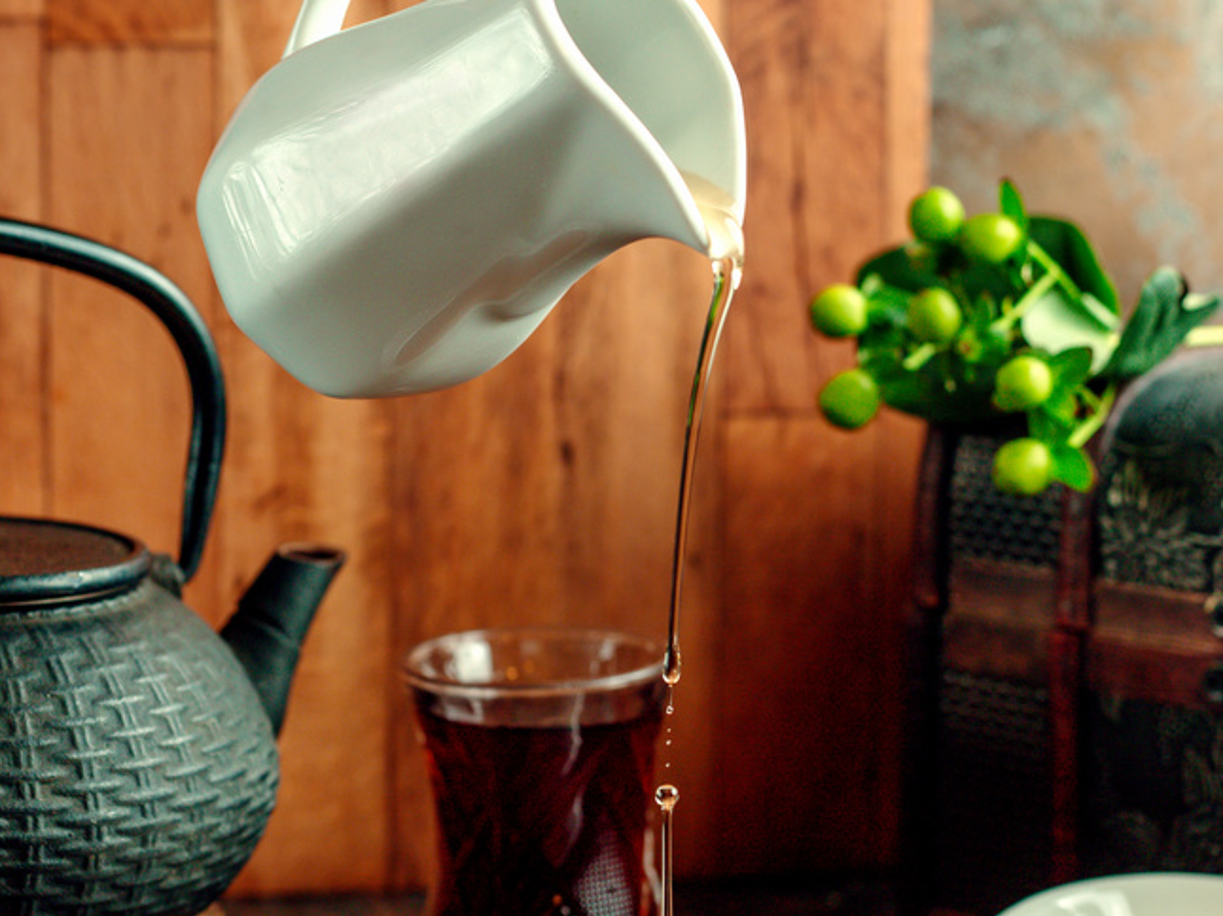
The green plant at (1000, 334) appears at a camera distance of 71.7 cm.
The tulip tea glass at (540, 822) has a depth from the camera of 70.2 cm.
